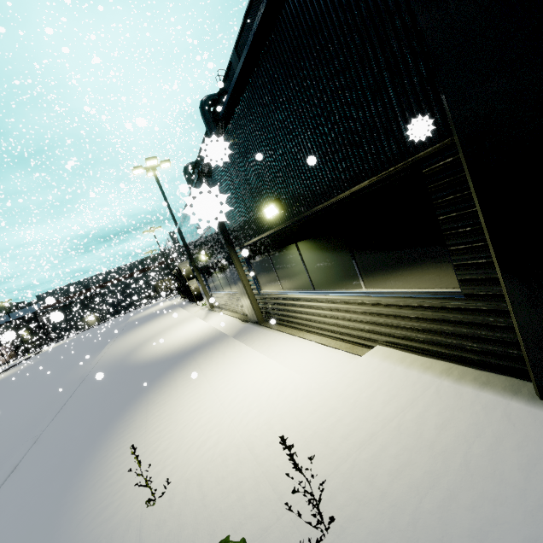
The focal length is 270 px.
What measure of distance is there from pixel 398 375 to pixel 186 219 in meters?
12.2

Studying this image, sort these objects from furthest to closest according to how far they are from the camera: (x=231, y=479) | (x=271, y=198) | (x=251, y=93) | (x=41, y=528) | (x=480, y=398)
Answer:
(x=271, y=198)
(x=251, y=93)
(x=41, y=528)
(x=231, y=479)
(x=480, y=398)

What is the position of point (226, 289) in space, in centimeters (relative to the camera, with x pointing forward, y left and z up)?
(1247, 204, -83)

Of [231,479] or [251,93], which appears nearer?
[231,479]

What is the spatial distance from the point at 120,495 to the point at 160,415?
66.0 inches

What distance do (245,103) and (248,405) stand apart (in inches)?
204

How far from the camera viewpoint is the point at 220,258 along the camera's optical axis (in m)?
11.0

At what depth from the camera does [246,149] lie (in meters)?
5.63

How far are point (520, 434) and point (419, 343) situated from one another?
149 centimetres

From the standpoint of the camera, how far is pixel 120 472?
3808 millimetres

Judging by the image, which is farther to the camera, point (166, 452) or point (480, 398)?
point (166, 452)

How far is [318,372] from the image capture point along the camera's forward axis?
460 cm

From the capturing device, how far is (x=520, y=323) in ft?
7.59

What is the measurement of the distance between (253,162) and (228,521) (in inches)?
214

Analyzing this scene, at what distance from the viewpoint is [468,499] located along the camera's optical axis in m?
1.91

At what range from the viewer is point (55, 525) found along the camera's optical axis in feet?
10.7

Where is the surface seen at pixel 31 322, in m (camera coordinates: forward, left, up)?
(59.86, 52.63, -11.07)

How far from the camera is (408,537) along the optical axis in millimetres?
1827

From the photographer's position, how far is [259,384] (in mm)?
4697

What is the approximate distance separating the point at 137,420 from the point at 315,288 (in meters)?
4.30

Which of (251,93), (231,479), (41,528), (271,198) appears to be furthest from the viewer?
(271,198)

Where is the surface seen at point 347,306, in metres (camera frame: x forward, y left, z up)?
(4.72, -1.31, -0.59)
